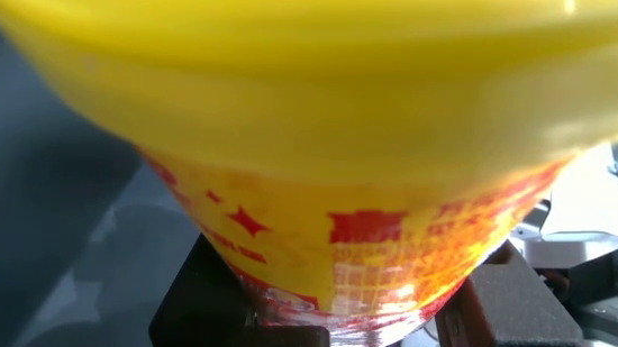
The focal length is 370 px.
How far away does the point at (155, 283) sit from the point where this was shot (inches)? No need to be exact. about 9 inches
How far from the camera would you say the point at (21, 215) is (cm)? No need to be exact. about 24 centimetres
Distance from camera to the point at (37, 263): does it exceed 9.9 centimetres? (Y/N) Y
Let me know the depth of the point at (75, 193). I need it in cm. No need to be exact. about 25 centimetres
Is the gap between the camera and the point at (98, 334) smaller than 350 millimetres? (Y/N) Y
